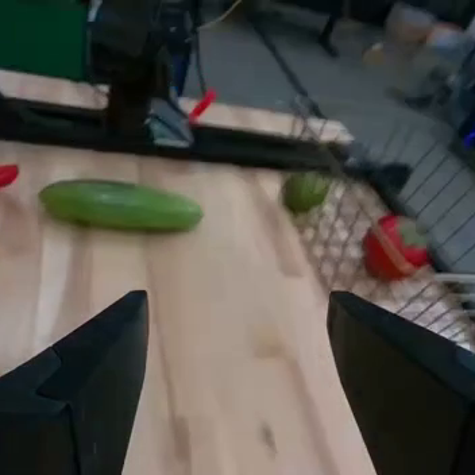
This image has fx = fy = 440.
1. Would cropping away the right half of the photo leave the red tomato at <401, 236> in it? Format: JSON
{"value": "no"}
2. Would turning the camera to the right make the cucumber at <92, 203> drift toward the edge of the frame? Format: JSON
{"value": "yes"}
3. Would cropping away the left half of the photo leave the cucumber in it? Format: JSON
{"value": "no"}
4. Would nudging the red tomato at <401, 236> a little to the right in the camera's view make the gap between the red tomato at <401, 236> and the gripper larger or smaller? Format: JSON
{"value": "larger"}
